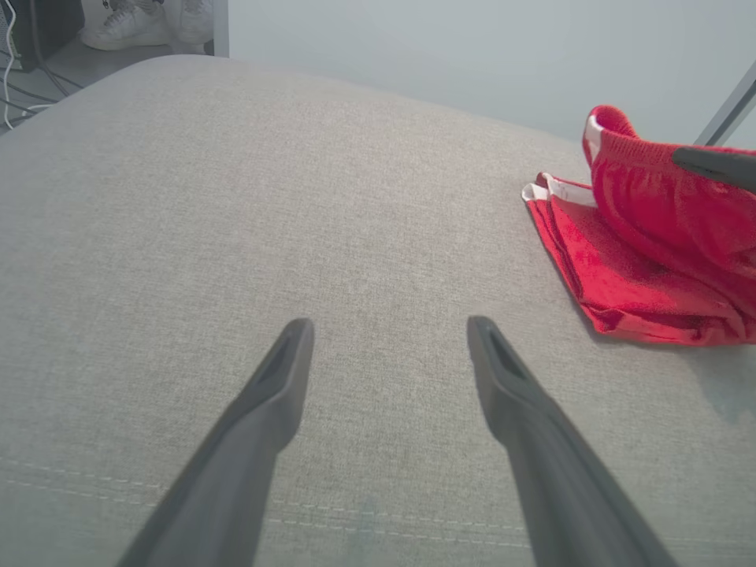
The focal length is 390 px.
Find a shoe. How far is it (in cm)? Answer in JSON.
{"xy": [132, 28], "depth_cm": 137.1}
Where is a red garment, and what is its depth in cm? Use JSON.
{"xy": [665, 254], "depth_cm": 26.4}
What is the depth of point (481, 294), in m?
0.238
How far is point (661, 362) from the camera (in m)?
0.238
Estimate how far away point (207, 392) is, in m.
0.172
